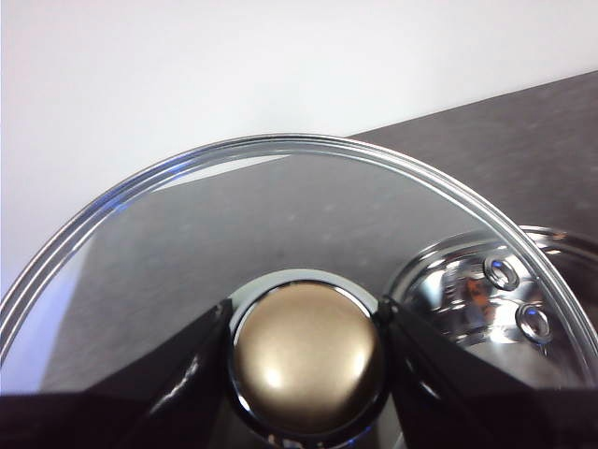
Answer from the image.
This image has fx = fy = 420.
(1) Camera-to-lid @ <177, 253> range? (in inches)
Solution: 28.1 inches
(2) I want to know how far pixel <64, 130> is from the lid @ <177, 253>. (in inches)
Solution: 11.5 inches
(3) From where the camera sits, does pixel <301, 237> lie nearer than pixel <574, 344>?
Solution: no
(4) From this vantage point, how far off is pixel <86, 57>? (in inches)
Solution: 26.4 inches
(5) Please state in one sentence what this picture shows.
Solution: The picture shows a clear lid with a metal rim and a brownish knob close to the camera, with a shiny metal vessel on a grey surface behind it and a white background.
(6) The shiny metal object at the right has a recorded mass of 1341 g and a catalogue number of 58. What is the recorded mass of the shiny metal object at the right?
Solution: The recorded mass of the shiny metal object is 1341 g.
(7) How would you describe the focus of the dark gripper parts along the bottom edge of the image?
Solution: Blurred and out of focus
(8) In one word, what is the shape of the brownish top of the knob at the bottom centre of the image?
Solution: Round
